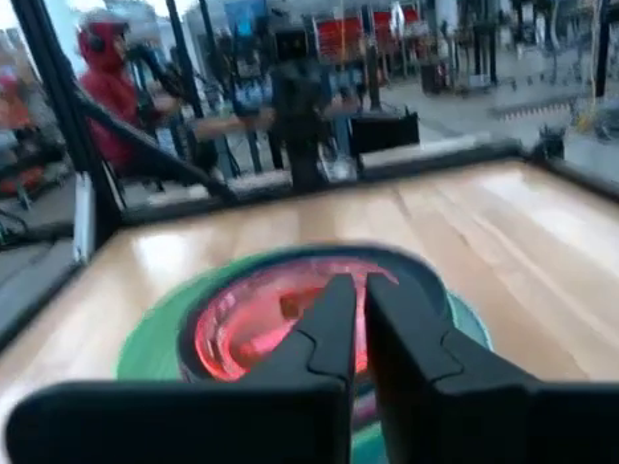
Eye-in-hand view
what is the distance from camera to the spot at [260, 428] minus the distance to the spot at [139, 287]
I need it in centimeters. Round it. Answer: About -52cm
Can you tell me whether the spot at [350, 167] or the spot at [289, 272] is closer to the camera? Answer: The spot at [289, 272]
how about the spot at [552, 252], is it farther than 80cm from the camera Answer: No
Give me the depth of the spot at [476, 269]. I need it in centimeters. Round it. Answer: About 45cm
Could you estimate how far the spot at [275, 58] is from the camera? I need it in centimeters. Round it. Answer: About 57cm
